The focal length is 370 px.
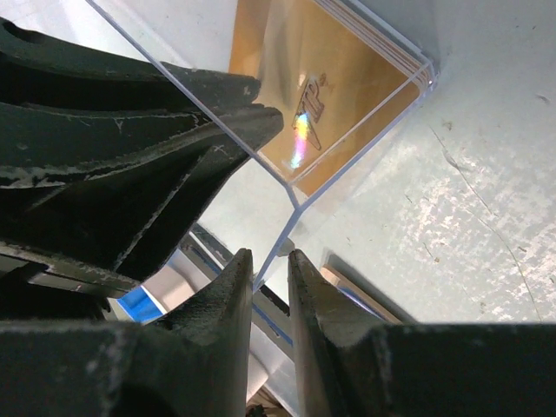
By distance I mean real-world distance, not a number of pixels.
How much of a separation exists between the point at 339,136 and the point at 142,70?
67 millimetres

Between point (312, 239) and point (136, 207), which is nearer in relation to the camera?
point (136, 207)

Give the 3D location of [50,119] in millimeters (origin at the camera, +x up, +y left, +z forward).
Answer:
(19, 49, 79)

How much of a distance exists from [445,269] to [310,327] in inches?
4.25

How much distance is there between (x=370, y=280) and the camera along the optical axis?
207mm

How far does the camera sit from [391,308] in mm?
210

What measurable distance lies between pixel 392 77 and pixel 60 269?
0.344ft

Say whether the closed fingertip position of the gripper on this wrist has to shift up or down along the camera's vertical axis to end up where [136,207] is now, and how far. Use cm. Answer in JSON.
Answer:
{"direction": "up", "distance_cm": 1.8}

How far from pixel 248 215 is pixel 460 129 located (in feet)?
0.604

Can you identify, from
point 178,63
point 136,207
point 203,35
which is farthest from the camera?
point 178,63

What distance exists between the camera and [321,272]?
0.786 ft

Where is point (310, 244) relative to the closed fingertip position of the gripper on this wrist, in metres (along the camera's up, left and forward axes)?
(-0.005, -0.023, 0.083)

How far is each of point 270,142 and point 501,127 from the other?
7.6cm

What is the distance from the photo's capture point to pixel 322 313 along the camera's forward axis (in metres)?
0.081

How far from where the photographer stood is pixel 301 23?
119mm

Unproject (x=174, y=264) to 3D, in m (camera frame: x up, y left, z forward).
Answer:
(-0.097, 0.181, 0.647)

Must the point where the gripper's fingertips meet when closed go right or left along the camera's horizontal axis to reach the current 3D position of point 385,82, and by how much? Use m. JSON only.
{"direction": "right", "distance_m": 0.035}

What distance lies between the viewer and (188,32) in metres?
0.184

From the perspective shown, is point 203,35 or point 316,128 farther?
point 203,35

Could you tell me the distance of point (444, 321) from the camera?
18.0 cm

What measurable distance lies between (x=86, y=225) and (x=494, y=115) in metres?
0.122

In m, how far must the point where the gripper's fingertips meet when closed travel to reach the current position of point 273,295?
0.218

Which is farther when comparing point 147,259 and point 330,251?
point 330,251

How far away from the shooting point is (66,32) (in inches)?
12.50

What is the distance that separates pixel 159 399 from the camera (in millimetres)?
35

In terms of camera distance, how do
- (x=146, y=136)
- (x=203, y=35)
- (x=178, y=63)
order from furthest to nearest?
(x=178, y=63), (x=203, y=35), (x=146, y=136)

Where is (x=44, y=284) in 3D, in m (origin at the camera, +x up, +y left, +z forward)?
(-0.020, 0.060, 0.095)
